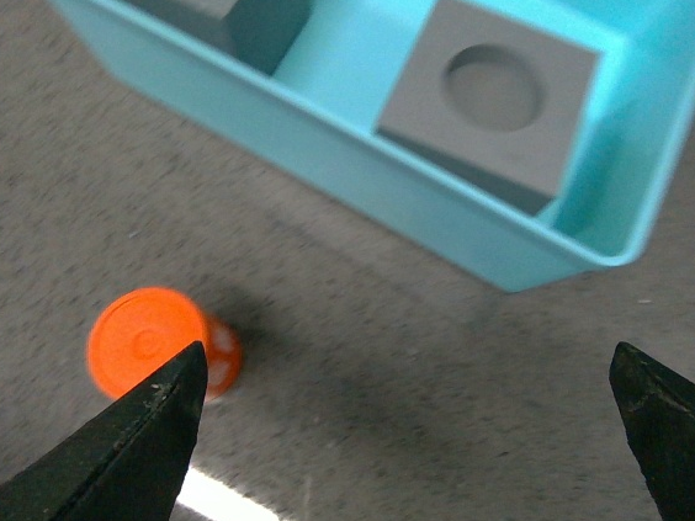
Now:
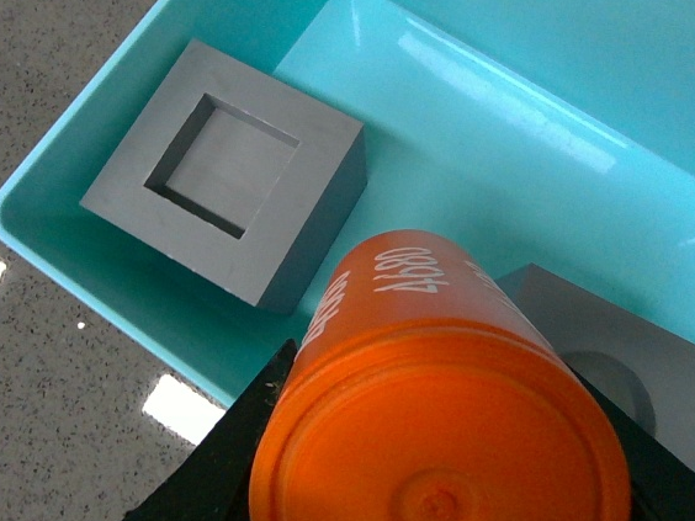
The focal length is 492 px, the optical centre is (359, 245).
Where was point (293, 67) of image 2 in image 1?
out of view
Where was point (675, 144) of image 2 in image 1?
out of view
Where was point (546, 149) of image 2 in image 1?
out of view
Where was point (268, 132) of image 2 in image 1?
out of view
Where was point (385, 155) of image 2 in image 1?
out of view
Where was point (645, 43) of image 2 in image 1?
out of view
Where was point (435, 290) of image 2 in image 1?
out of view
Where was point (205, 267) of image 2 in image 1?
out of view
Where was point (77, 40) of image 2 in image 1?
out of view
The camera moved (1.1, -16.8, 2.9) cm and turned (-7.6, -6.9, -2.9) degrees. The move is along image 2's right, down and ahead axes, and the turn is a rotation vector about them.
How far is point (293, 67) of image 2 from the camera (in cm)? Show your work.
In image 1: out of view, so can't triangulate
Estimated depth: about 30.5 cm
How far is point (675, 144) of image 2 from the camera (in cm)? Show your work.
In image 1: out of view, so can't triangulate
Estimated depth: about 27.0 cm
